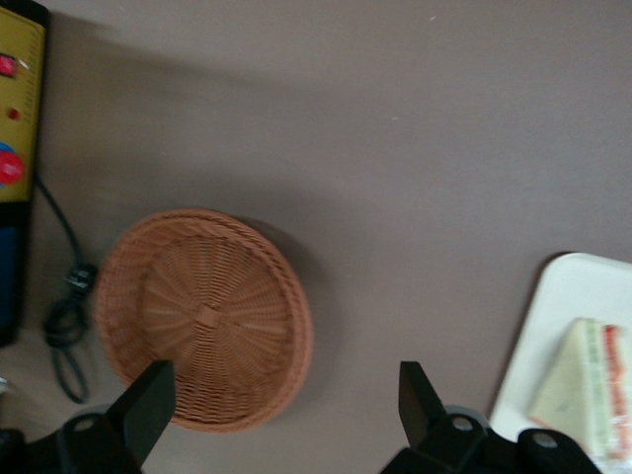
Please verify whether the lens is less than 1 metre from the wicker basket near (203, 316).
Yep.
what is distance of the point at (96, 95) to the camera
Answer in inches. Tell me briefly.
The point at (96, 95) is at a depth of 20.0 inches.
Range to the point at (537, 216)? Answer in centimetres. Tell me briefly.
From the viewpoint of this photo, the point at (537, 216) is 43.2 centimetres away.
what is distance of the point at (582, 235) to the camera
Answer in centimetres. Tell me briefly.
The range from the camera to the point at (582, 235) is 42.7 centimetres.
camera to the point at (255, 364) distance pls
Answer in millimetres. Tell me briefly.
Seen from the camera, the point at (255, 364) lies at a depth of 514 millimetres.
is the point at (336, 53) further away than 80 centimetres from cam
Nope.
